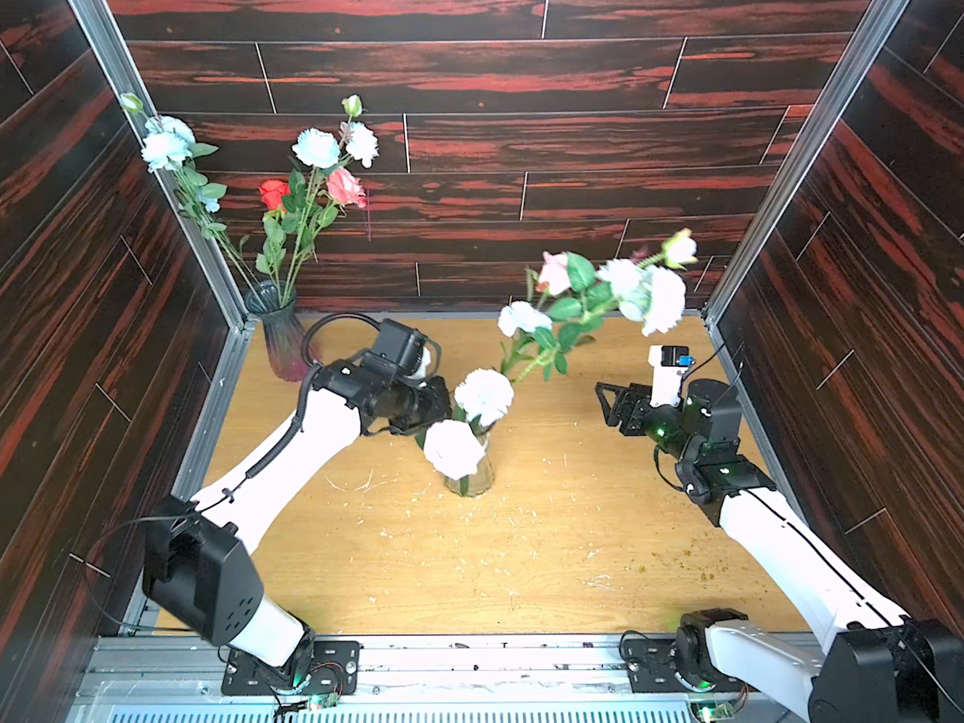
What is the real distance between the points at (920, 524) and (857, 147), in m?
0.596
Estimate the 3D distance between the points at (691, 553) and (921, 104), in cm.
75.9
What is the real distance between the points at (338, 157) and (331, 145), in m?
0.021
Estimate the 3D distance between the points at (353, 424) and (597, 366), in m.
0.732
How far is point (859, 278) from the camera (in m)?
0.807
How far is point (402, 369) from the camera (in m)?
0.638
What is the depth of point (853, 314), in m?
0.820
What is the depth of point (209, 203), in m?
0.918
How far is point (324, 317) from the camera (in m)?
0.757
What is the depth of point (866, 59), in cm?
78.8
